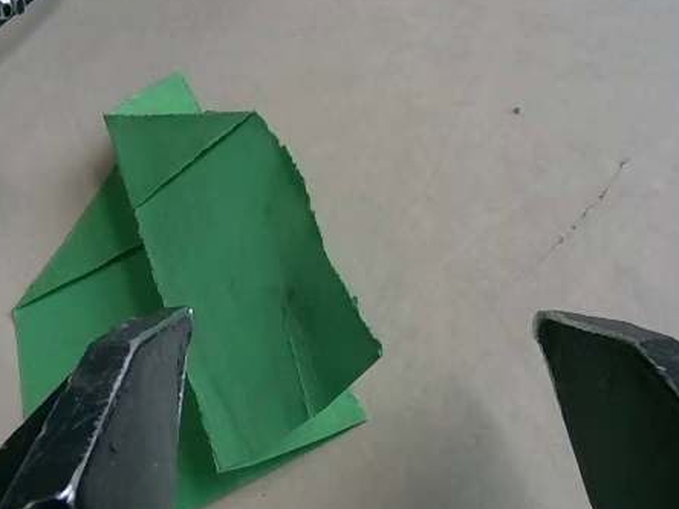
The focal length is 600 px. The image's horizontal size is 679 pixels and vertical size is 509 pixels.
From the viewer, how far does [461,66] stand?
0.591 feet

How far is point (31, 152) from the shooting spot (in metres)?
0.206

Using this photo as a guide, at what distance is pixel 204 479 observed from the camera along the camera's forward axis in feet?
0.415

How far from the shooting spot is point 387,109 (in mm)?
178

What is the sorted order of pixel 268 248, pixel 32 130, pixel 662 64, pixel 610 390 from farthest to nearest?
1. pixel 32 130
2. pixel 662 64
3. pixel 268 248
4. pixel 610 390

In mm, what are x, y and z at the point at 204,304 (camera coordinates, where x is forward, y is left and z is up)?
(136, 31, -12)

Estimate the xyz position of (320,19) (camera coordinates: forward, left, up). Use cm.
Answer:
(21.1, 0.7, 8.3)

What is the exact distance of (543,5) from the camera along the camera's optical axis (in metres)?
0.186

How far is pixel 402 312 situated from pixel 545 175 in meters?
0.051

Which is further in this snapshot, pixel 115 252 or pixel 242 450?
pixel 115 252

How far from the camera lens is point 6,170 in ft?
0.669

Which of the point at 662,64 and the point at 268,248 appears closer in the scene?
the point at 268,248

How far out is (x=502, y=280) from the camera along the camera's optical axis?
0.137 meters

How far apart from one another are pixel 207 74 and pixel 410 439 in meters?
0.147

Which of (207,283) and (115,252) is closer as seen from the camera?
(207,283)

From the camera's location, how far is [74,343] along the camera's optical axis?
15.6 cm

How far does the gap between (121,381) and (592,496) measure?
0.070 metres

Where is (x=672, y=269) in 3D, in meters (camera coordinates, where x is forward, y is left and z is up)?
(0.128, -0.071, -0.003)

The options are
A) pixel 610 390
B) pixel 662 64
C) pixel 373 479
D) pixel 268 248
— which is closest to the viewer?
pixel 610 390

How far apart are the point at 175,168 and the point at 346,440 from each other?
0.081 meters

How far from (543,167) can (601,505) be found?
8.9 centimetres

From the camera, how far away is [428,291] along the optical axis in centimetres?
14.0
